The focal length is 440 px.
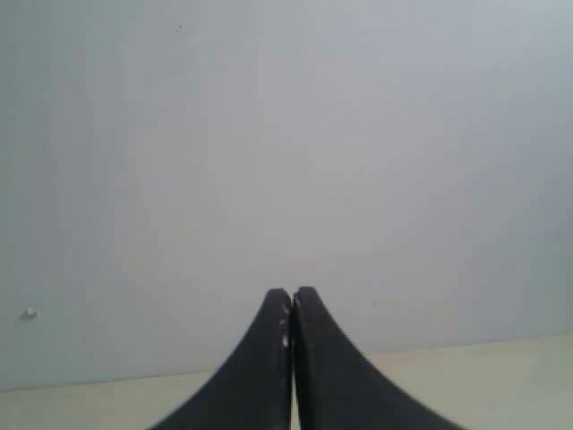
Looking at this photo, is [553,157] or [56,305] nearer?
[553,157]

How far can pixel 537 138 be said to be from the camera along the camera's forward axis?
635 mm

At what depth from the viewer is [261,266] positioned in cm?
67.8

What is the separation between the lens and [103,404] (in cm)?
62.7

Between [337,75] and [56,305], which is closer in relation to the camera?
[337,75]

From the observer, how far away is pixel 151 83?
64.3 cm

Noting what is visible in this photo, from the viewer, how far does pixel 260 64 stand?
0.631 meters

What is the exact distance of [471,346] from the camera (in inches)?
26.82

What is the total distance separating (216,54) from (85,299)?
42.7 centimetres

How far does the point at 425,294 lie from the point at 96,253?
1.665ft

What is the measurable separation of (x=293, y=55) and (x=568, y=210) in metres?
0.458

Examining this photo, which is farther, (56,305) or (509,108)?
(56,305)

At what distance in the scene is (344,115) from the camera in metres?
0.638

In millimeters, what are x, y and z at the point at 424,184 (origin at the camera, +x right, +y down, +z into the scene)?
(205, -19, 650)

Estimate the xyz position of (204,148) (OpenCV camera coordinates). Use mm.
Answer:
(-119, -73, 654)

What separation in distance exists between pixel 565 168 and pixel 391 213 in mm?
253

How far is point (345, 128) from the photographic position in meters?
0.641

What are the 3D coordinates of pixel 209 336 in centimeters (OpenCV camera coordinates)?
(-11.8, 21.8, 69.6)

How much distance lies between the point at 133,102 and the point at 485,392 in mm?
614

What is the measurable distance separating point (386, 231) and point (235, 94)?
301 millimetres

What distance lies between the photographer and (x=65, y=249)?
686 millimetres
